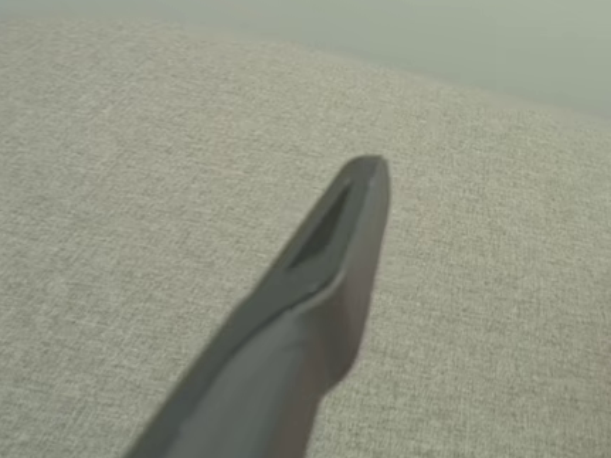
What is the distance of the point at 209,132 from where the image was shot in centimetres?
37.3

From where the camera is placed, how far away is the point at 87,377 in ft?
0.840

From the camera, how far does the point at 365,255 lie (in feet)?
0.302

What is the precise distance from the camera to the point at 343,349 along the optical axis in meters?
0.088

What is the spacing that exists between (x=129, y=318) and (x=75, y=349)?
1.9cm

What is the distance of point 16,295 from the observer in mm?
283

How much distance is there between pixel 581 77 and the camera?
72.6cm

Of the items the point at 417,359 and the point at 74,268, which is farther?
the point at 74,268

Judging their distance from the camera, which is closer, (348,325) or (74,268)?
(348,325)

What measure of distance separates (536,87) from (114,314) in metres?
0.601

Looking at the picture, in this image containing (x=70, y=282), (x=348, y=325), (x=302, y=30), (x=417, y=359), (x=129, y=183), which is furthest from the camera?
(x=302, y=30)

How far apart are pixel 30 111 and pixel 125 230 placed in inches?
4.31

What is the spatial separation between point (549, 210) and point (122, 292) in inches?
7.71

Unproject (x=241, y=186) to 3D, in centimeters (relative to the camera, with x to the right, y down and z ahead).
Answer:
(-2.8, -2.0, 33.7)

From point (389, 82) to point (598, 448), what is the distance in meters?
0.282

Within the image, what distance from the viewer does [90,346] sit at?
10.45 inches

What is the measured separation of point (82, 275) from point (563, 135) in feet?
0.914

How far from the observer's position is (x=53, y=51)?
44.3cm

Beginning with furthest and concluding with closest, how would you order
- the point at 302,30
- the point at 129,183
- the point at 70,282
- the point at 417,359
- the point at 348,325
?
1. the point at 302,30
2. the point at 129,183
3. the point at 70,282
4. the point at 417,359
5. the point at 348,325

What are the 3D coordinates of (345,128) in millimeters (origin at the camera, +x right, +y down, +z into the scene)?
(21, -56, 388)

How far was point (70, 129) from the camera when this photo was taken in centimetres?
36.9

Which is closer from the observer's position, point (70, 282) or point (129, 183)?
point (70, 282)

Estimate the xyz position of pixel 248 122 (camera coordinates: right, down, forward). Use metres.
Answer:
(-0.029, -0.057, 0.385)
